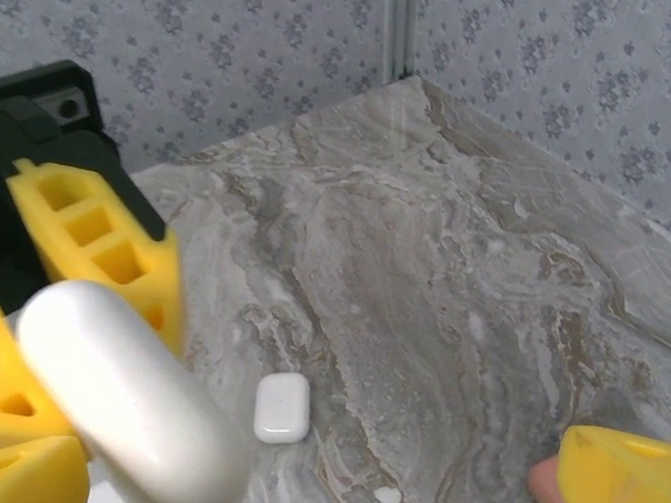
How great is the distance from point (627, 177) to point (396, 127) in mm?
295

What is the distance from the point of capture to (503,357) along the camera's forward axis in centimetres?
44.2

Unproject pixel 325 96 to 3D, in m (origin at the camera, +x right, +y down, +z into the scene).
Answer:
(-0.016, -0.257, 0.841)

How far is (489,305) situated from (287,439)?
0.753 feet

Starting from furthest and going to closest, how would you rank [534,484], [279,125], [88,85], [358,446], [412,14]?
[412,14], [279,125], [358,446], [534,484], [88,85]

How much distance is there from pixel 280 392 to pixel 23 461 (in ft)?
1.11

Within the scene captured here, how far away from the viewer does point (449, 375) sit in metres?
0.43

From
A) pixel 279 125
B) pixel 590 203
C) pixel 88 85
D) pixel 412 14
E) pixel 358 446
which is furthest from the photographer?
pixel 412 14

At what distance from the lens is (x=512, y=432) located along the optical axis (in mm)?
394

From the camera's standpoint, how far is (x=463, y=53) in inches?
29.21

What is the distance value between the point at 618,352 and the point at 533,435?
118 mm

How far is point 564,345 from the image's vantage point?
44.9 cm

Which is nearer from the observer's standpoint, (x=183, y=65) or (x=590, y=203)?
(x=590, y=203)

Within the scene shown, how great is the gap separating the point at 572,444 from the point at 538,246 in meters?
0.48

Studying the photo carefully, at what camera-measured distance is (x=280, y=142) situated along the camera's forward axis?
70.3cm

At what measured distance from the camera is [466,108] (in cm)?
74.2

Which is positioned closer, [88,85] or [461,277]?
[88,85]

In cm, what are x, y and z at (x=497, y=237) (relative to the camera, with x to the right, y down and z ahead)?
(17.4, -1.4, 55.0)

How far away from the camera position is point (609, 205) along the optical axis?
578 mm

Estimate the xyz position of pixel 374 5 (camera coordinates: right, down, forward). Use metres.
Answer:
(0.061, -0.381, 0.789)

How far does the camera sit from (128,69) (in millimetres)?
654

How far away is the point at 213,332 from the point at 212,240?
13.0cm

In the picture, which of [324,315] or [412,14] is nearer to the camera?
[324,315]
